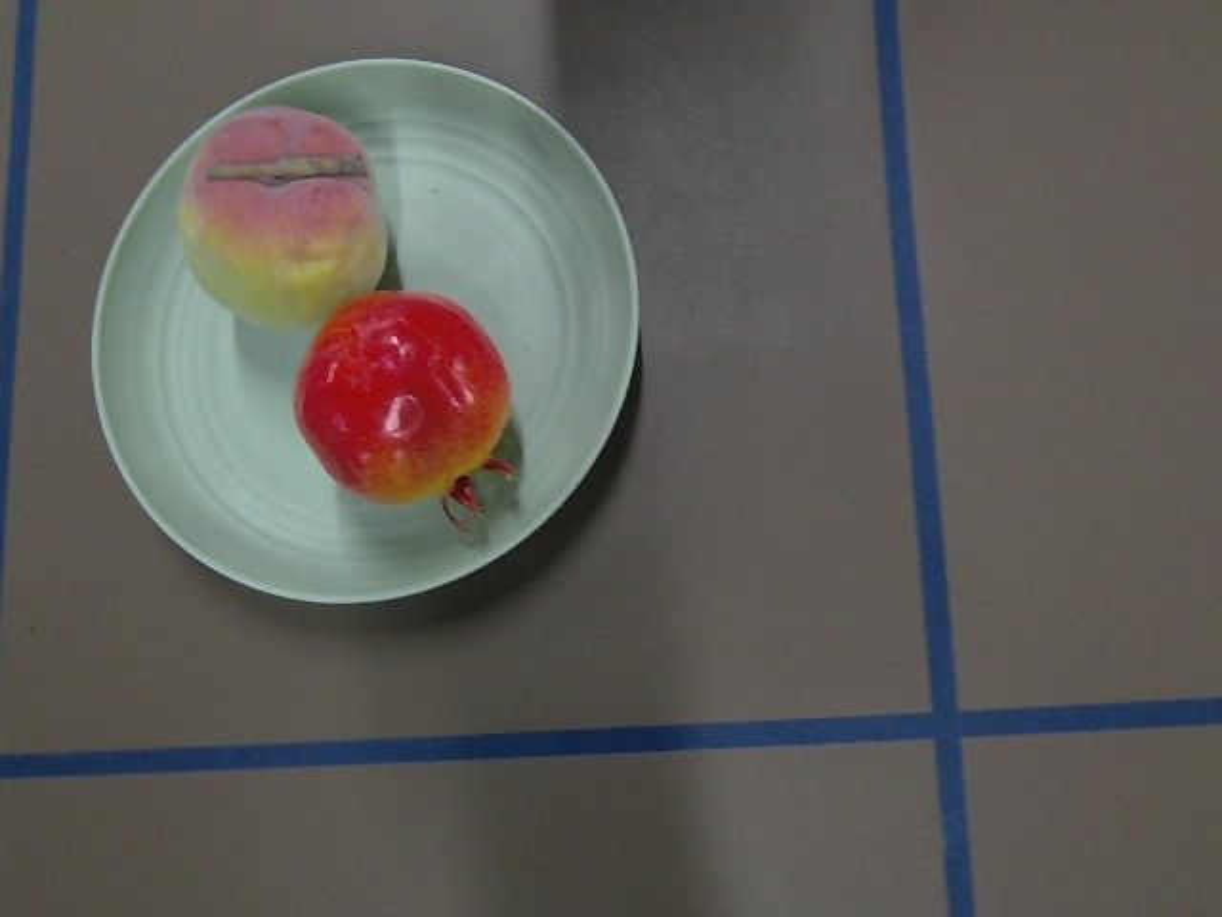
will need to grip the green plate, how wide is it Roughly 22.2 centimetres.
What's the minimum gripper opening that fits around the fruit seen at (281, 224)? The fruit seen at (281, 224): about 7.4 centimetres.
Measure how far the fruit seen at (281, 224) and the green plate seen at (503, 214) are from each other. Close to 9.4 centimetres.
